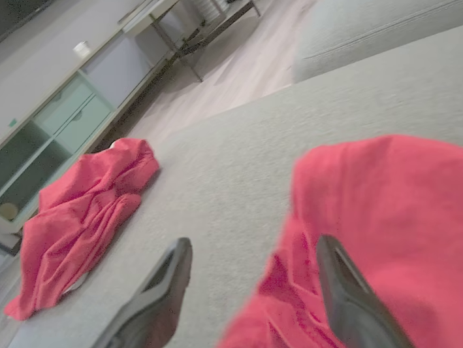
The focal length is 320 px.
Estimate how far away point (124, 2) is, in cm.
257.0
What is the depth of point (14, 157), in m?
1.806
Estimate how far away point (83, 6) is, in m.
2.327
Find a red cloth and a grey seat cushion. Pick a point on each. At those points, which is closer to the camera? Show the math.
Red cloth: at (91, 199), depth ~ 37.3 cm
Grey seat cushion: at (393, 1), depth ~ 41.6 cm
Compare the depths: 37.3 < 41.6
Closer: red cloth
